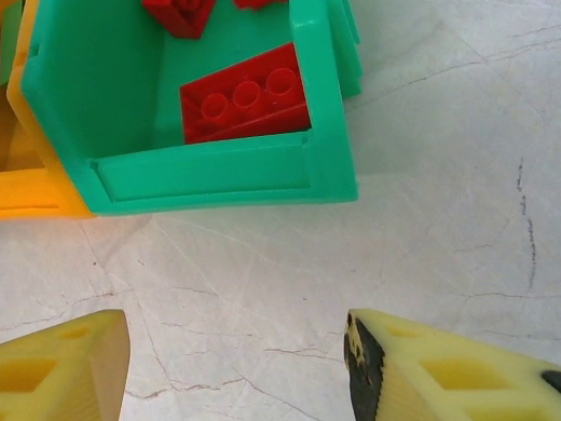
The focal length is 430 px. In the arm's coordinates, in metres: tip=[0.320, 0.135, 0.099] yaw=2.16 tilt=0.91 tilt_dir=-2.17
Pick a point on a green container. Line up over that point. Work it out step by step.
Green container: pixel (106, 76)
Spot straight below the gripper: (331, 331)
Gap right in the image ≈ -0.084 m
Gap up in the image ≈ 0.114 m
Image right, in the arm's axes = (cos(yaw), sin(yaw)) = (cos(2.16), sin(2.16)) = (-0.556, 0.831)
Image up, in the arm's axes = (-sin(yaw), cos(yaw)) = (-0.831, -0.556)
Move = gap right · image right + gap up · image up = -0.084 · (-0.556, 0.831) + 0.114 · (-0.831, -0.556) = (-0.048, -0.133) m
Target = tip + move = (0.320, 0.135) + (-0.048, -0.133) = (0.272, 0.002) m
Distance to move = √((-0.048)² + (-0.133)²) = 0.141 m
Lined up already (within 0.02 m)? 0.141 ≥ 0.02, so no
